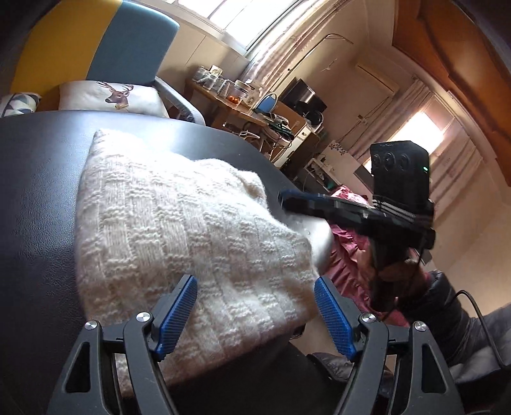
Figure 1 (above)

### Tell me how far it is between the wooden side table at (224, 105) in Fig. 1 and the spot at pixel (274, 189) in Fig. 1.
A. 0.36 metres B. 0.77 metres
B.

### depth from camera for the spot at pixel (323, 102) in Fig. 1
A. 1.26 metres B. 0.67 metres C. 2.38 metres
C.

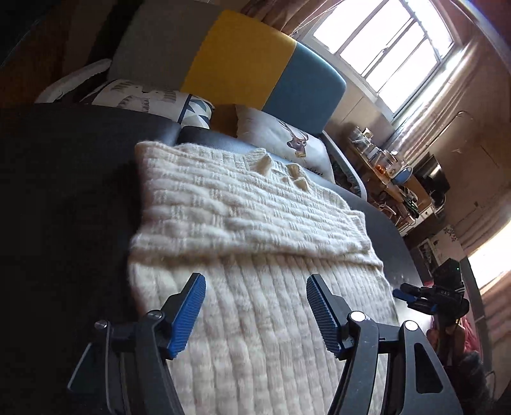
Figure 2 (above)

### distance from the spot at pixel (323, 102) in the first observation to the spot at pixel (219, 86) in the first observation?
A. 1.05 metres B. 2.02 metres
B.

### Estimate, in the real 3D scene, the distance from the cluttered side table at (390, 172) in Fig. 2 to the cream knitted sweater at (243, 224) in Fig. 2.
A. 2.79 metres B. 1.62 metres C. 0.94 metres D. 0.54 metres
B.

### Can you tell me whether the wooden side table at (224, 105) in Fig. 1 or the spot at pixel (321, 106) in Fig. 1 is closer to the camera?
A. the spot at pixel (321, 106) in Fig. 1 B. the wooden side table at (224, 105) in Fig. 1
B.

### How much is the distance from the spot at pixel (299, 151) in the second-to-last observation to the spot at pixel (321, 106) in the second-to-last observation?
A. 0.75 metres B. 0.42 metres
A.

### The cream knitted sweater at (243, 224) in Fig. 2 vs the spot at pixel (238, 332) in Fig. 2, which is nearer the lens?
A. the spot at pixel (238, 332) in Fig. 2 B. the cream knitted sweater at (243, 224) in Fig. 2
A.

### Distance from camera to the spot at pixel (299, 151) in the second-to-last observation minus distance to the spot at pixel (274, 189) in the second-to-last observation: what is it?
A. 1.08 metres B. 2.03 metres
B.

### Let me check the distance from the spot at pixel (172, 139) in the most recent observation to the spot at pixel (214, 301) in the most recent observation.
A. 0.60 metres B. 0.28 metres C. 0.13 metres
B.

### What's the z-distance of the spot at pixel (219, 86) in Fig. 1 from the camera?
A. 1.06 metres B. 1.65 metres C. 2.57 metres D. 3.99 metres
A.

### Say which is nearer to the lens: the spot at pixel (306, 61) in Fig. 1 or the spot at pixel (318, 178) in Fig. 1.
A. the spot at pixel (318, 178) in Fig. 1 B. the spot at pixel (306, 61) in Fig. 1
B.

